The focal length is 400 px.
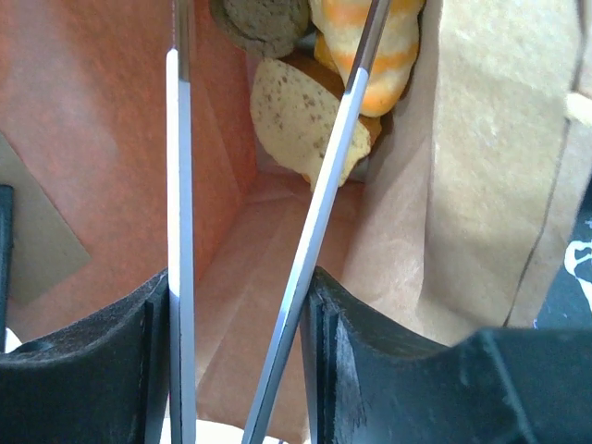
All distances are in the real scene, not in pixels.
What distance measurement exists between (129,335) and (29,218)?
14.4cm

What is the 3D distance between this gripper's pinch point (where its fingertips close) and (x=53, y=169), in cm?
12.1

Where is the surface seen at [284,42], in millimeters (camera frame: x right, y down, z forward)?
(-7, -104, 233)

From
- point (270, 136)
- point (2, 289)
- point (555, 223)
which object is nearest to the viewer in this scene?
point (555, 223)

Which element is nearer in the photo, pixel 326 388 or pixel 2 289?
pixel 326 388

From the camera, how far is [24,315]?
0.623 feet

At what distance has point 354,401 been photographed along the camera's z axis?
0.07m

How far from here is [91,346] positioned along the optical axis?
2.71 inches

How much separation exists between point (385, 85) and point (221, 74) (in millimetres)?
102

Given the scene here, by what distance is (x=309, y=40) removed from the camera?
251 mm

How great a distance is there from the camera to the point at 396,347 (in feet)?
0.24

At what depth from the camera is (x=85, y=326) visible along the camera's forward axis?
0.09m

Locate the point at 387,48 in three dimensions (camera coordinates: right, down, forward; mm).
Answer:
(51, -98, 232)

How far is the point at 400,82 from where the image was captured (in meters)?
0.24

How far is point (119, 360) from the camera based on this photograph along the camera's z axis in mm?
76

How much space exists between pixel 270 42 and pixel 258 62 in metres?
0.03

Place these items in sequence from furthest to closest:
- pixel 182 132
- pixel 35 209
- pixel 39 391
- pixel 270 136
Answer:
pixel 270 136
pixel 35 209
pixel 182 132
pixel 39 391

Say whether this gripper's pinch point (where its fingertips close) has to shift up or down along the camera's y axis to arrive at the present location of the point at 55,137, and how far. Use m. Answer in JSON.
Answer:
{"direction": "up", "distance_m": 0.061}

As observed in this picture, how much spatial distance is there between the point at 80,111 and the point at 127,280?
9.8 centimetres

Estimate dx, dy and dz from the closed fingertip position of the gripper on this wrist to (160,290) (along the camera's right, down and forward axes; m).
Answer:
(-0.019, 0.001, -0.036)

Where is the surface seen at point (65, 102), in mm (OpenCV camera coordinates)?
(-115, -60, 190)

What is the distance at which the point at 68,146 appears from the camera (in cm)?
19.6

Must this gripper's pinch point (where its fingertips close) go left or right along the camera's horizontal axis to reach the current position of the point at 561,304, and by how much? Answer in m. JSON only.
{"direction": "right", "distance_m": 0.168}

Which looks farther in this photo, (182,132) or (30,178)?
(30,178)

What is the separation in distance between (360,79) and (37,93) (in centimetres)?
15.4

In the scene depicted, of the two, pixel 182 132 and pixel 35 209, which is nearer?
pixel 182 132

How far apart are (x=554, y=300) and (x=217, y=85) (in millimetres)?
238
